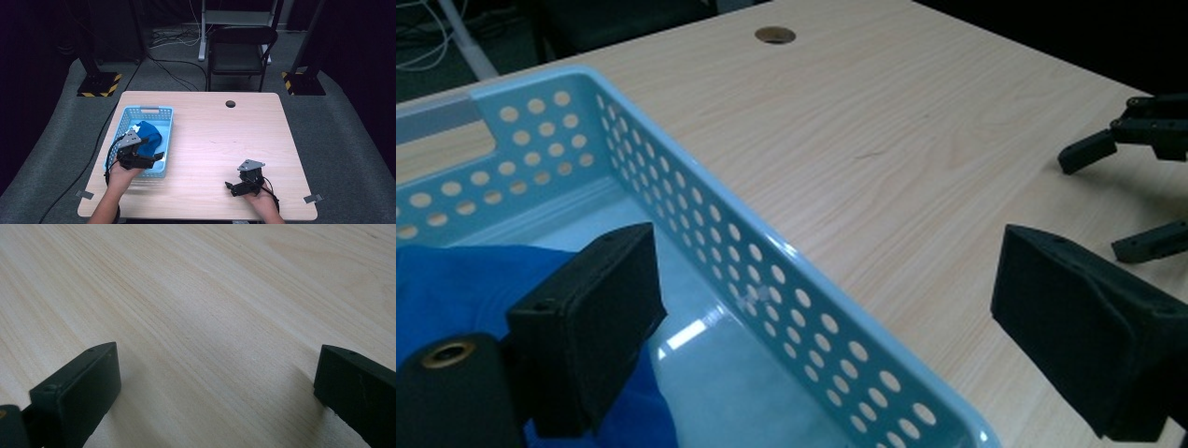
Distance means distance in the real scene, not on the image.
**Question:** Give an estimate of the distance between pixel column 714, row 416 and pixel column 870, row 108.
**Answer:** approximately 30.8 cm

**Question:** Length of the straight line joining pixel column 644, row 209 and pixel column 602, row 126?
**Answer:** approximately 6.1 cm

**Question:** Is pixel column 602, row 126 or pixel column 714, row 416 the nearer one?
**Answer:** pixel column 714, row 416

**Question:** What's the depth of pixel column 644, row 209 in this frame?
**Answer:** approximately 27.7 cm

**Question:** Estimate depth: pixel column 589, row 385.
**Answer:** approximately 6.6 cm

